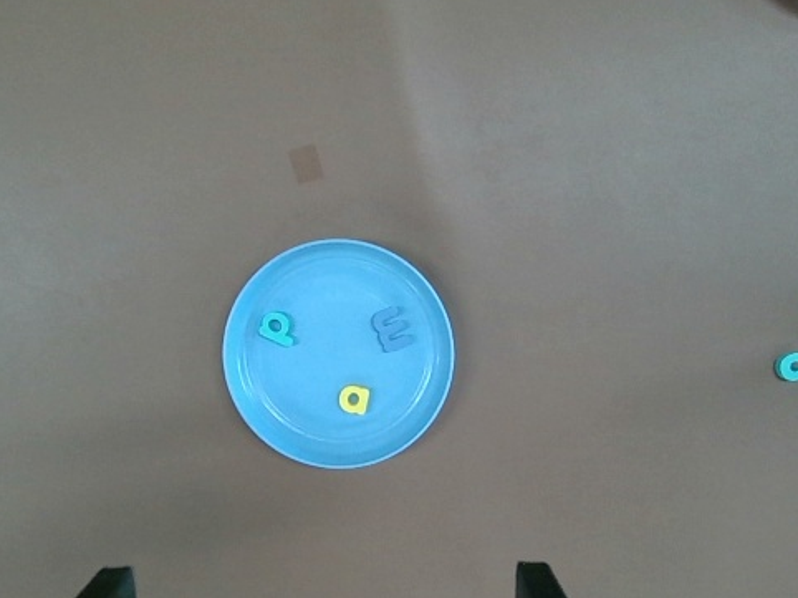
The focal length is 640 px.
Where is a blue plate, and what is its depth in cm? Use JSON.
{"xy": [315, 409], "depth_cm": 57.3}
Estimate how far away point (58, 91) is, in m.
0.549
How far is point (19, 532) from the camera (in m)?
0.595
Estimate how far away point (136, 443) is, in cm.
58.4
